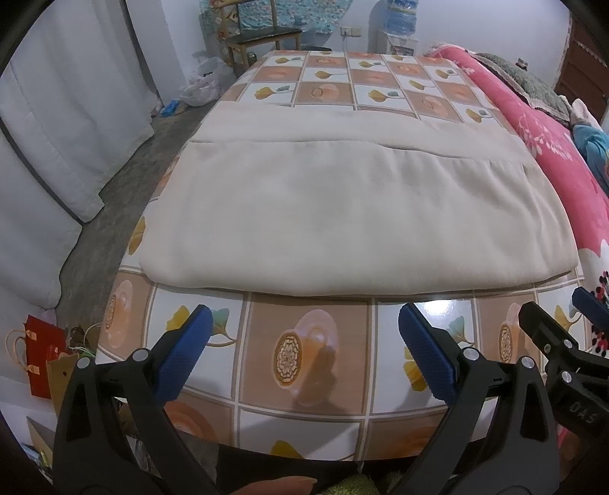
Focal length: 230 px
From the surface at (x=295, y=194), how far is the surface at (x=162, y=209)?
Answer:
Around 5.4 inches.
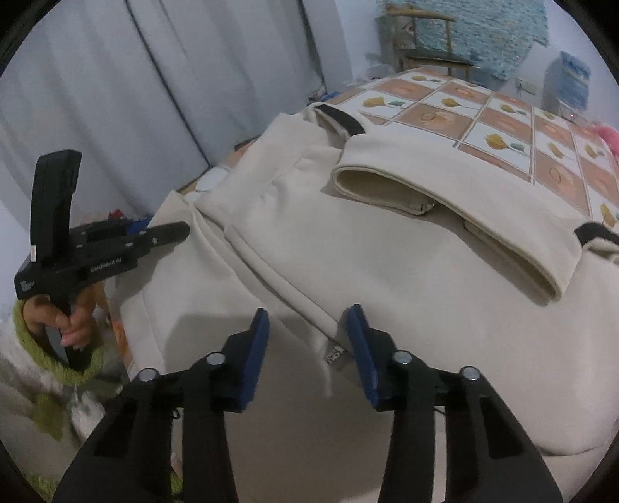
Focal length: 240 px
From the surface at (x=422, y=329), how far is the surface at (x=280, y=103)?
Answer:
Around 61.5 inches.
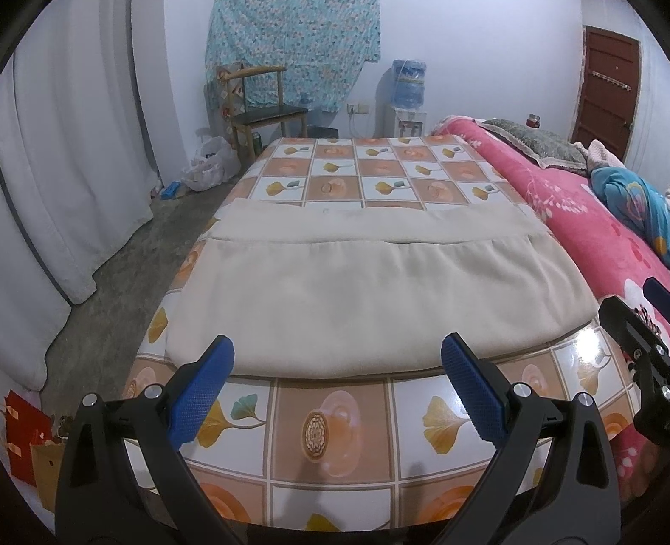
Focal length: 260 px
From the surface at (x=182, y=112), how far is the surface at (x=366, y=355)?
Answer:
Around 73.0 inches.
